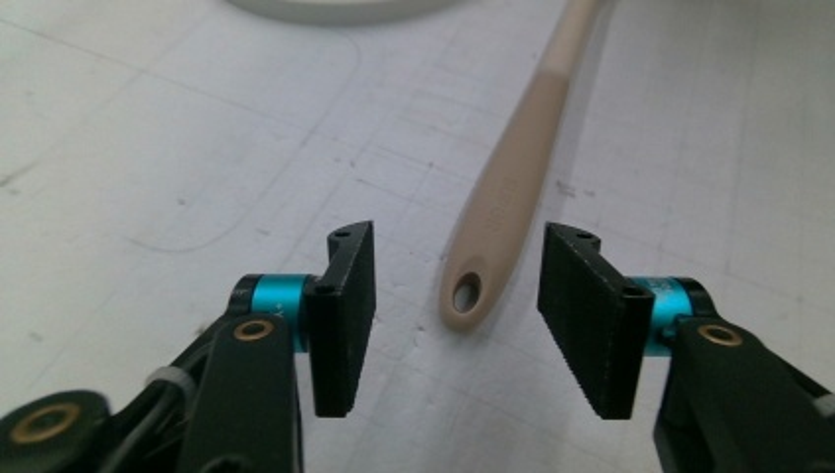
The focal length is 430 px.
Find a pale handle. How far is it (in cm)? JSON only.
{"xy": [495, 221], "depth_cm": 14.9}
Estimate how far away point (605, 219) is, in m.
0.167
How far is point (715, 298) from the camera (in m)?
0.151
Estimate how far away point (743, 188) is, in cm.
17.4
